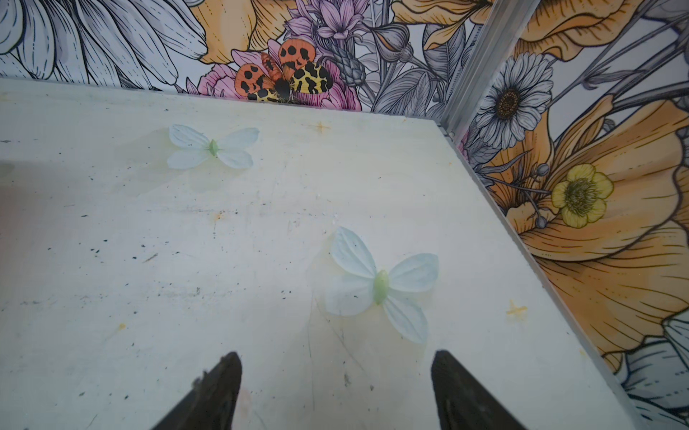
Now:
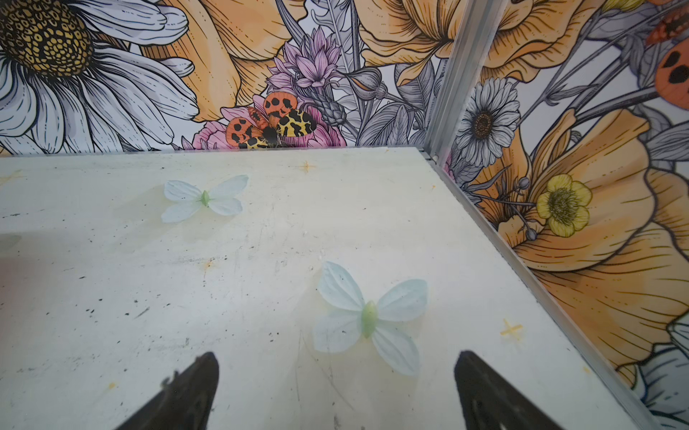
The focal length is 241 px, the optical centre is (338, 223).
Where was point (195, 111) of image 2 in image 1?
[203, 50]
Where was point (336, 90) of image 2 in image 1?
[359, 46]
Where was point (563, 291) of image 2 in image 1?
[564, 280]
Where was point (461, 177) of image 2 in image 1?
[475, 158]
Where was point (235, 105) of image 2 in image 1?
[247, 49]
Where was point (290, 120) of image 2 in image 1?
[305, 74]
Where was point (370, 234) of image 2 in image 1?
[384, 204]
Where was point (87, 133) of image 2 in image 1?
[80, 60]
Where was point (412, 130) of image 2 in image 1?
[432, 102]
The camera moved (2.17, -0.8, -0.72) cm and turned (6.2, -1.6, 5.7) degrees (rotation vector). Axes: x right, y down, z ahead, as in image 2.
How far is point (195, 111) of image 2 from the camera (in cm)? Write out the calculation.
Same point in image 1: (203, 50)
Lens distortion: small, but non-square pixels can throw off triangulation
Depth by eye ≈ 37.1 cm
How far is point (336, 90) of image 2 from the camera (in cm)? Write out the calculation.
Same point in image 1: (359, 46)
Lens distortion: small, but non-square pixels can throw off triangulation
Depth by eye ≈ 38.8 cm
